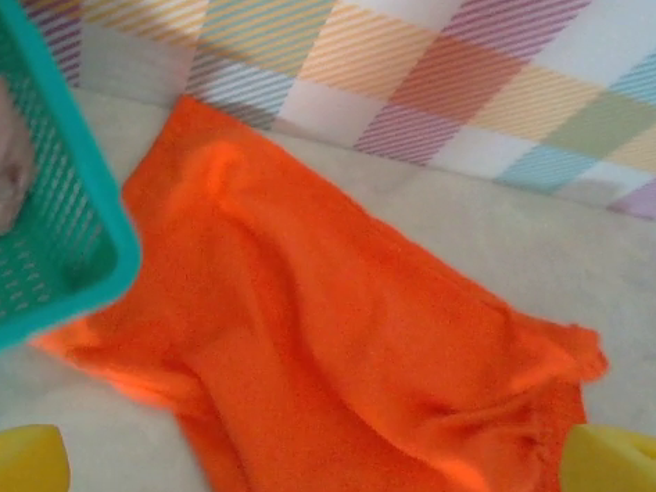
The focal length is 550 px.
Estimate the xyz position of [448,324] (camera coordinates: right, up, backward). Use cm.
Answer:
(11.0, -7.2, -50.2)

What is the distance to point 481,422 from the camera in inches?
18.06

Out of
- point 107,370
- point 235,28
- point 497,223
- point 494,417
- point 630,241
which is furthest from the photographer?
point 630,241

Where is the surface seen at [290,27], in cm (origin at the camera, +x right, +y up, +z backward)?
(-2.9, 16.9, -41.9)

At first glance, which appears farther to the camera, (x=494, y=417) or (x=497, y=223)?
(x=497, y=223)

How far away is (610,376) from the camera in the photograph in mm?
584

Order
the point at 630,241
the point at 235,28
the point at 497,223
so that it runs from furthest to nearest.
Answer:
the point at 630,241
the point at 497,223
the point at 235,28

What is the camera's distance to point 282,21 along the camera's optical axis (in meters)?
0.41

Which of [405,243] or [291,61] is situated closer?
[291,61]

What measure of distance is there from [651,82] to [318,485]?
0.44m

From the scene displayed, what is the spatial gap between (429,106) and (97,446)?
0.39 metres

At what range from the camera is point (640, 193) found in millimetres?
659

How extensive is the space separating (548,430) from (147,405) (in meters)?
0.35

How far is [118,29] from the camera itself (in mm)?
414

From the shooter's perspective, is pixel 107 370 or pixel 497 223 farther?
pixel 497 223

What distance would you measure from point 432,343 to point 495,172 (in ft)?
0.76

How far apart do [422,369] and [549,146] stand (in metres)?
0.28

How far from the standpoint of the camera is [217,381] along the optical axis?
0.39 m

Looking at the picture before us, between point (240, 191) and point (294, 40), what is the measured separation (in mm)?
131

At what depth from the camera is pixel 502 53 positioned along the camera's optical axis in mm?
450

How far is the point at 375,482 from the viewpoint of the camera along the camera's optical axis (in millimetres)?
403

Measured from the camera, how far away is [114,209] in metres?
0.33

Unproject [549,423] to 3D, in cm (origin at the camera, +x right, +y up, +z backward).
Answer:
(20.2, -16.2, -50.0)
